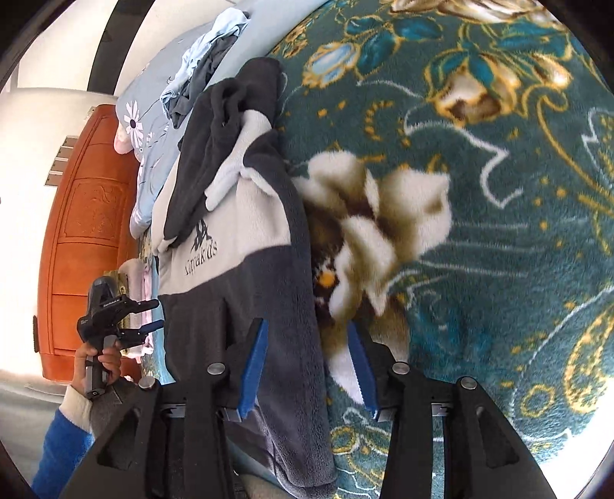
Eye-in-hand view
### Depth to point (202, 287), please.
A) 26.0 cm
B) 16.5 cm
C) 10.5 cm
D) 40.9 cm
A) 26.0 cm

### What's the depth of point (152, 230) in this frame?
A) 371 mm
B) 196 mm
A) 371 mm

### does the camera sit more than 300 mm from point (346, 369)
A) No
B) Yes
A) No

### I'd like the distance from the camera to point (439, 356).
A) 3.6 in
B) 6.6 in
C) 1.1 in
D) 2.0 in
A) 3.6 in

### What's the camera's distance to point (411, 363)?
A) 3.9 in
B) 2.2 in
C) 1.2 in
A) 3.9 in

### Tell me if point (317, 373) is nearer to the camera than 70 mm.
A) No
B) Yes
A) No

